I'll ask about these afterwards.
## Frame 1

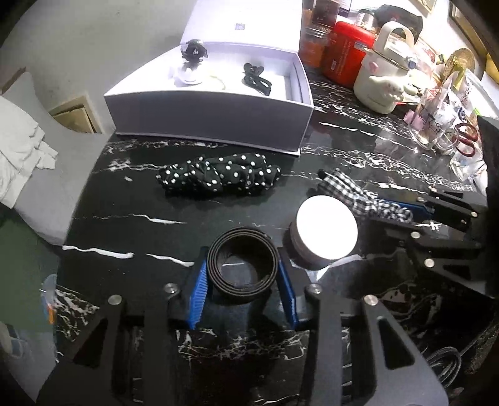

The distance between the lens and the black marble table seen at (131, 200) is 5.9 in.
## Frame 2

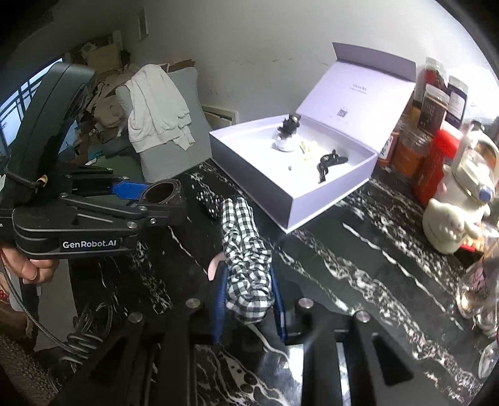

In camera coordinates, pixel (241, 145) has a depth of 15.0 in.
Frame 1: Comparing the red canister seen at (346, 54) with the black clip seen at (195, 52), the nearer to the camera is the black clip.
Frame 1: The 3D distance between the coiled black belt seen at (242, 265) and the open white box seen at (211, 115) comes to 5.3 in.
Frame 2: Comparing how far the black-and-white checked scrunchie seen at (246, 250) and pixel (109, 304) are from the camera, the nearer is the black-and-white checked scrunchie seen at (246, 250).
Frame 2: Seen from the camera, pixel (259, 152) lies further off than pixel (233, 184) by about 2.5 in.
